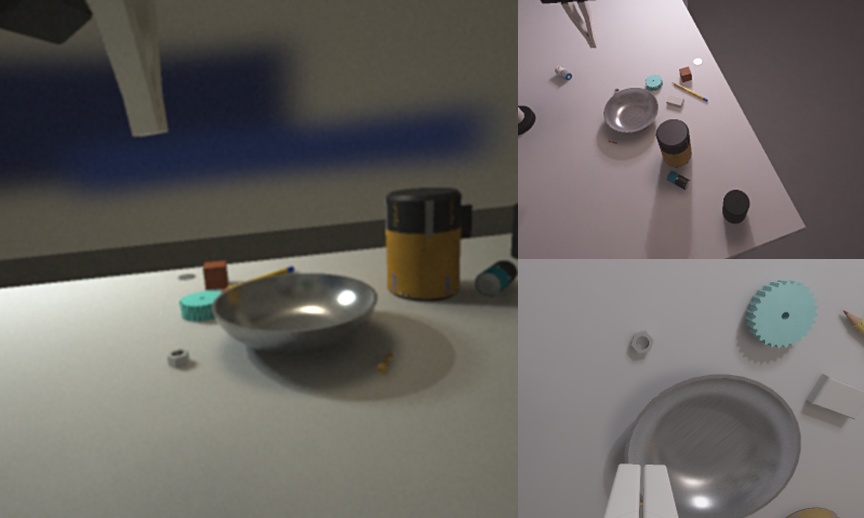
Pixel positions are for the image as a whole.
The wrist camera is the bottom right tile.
the spot at <642, 389> distance from viewpoint (centimetres) ... 28.5
camera depth of the gear at <791, 311> (centimetres) ... 26.3
distance from camera to the nut at <637, 347> (centimetres) ... 26.4
camera depth of the block at <839, 396> (centimetres) ... 30.1
the bowl at <718, 445> distance from viewpoint (centimetres) ... 31.2
depth reading for the spot at <725, 383> (centimetres) ... 27.5
